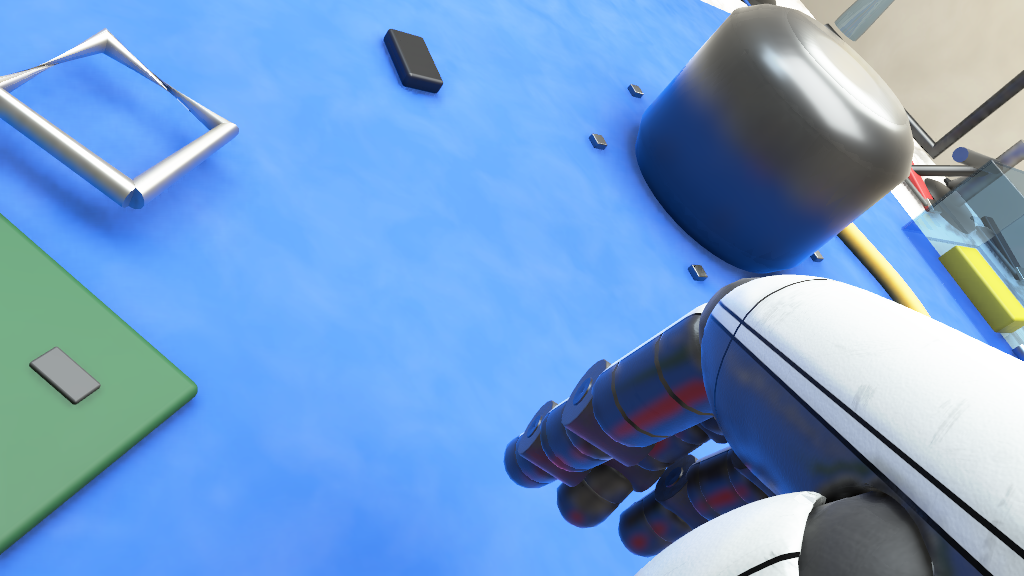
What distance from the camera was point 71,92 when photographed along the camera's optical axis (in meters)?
0.384

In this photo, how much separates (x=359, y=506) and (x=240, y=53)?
284 millimetres

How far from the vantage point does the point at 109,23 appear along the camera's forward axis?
42.7 centimetres

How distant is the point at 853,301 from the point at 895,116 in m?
0.547

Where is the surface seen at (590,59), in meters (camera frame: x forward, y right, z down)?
(0.756, 0.074, -0.215)

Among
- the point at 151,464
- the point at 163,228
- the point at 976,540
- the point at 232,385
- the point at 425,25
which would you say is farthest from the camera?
the point at 425,25

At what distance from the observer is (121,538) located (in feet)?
0.906

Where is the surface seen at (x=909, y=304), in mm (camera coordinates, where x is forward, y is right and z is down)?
(797, 395, 16)

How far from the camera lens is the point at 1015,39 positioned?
253.9cm

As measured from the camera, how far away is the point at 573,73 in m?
0.716

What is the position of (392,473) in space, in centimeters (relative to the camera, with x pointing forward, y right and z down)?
(35.4, -5.3, 8.2)

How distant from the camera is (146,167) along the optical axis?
15.01 inches

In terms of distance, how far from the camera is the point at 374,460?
35.2 centimetres

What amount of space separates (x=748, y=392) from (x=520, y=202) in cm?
41.4

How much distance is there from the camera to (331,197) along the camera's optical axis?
1.445 ft

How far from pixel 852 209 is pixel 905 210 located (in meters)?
0.478

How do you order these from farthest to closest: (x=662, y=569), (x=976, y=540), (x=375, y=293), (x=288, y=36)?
(x=288, y=36) → (x=375, y=293) → (x=662, y=569) → (x=976, y=540)

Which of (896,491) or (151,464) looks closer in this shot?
(896,491)

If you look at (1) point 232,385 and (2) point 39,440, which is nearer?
(2) point 39,440

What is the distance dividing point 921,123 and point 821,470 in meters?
3.027

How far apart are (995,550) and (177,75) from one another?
0.441m

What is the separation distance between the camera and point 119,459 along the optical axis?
292 mm

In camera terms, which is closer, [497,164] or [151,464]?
[151,464]
